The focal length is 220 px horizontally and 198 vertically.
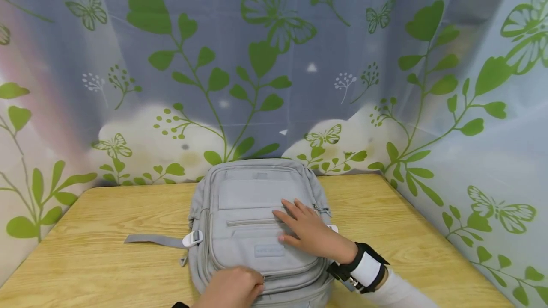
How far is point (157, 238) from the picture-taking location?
516 mm

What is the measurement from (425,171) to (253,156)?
0.49 m

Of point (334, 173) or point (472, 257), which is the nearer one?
point (472, 257)

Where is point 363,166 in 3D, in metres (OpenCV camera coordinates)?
(0.327, 0.050, 0.791)

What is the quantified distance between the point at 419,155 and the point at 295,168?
0.38 m

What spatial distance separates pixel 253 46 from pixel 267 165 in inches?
13.92

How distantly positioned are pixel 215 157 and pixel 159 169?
17.3cm

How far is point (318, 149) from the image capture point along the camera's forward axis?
708 mm

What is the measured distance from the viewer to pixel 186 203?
63.8 cm

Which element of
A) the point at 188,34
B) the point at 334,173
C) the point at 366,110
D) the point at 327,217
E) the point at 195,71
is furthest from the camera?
the point at 334,173

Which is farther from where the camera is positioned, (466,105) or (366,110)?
(366,110)

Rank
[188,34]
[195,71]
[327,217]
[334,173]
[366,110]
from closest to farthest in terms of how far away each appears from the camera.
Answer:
[188,34] < [195,71] < [327,217] < [366,110] < [334,173]

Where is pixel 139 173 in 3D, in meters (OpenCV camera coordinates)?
(-0.412, 0.066, 0.659)

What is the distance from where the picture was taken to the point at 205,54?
0.48m

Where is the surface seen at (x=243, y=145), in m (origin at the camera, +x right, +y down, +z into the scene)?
(-0.092, -0.028, 0.650)

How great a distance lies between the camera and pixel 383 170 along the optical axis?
0.80m

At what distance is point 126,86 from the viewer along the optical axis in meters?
0.49

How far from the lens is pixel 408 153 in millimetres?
678

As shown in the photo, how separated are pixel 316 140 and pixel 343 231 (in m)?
0.30

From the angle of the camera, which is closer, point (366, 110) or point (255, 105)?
point (255, 105)

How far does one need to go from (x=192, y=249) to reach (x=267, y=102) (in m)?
0.42

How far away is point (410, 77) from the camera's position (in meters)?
0.57

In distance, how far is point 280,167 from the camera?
0.66 metres
